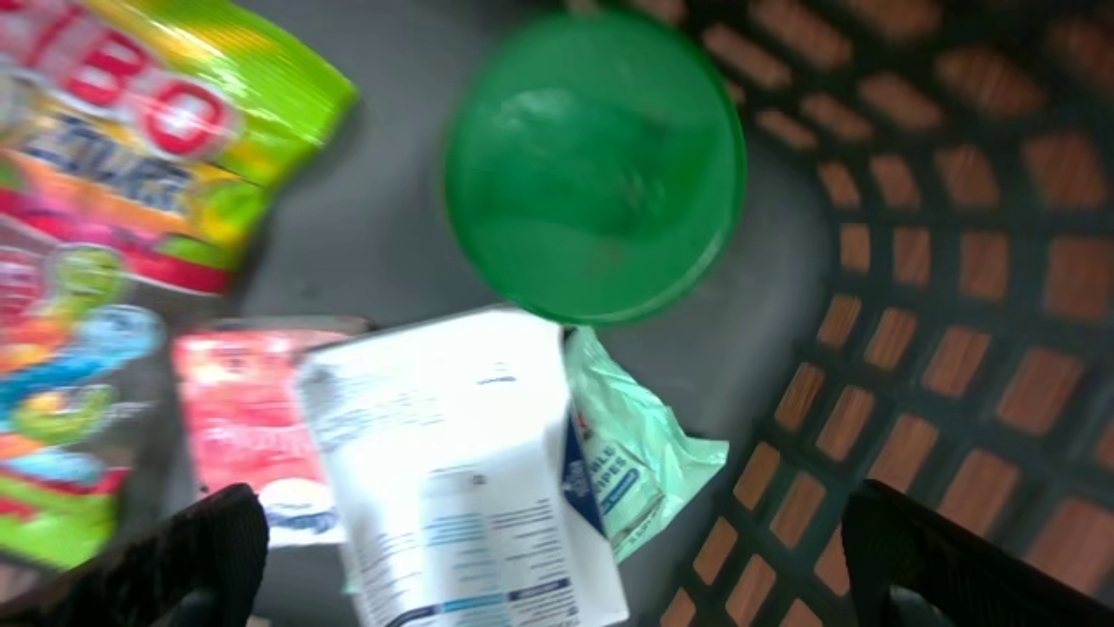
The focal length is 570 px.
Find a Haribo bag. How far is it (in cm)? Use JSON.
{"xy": [171, 103], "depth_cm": 15.2}
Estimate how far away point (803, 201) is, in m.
0.214
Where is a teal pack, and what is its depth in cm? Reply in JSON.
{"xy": [651, 464], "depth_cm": 20.3}
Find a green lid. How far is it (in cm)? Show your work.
Location: (597, 162)
Opposite edges: (446, 167), (744, 167)
Size in the image = 744 − 446 = 298 px
Actual size ≈ 6.4 cm
Depth = focal length × actual size ÷ size in the image = 570 × 6.4 ÷ 298 = 12.2 cm
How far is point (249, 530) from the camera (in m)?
0.088
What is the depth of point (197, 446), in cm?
17.1
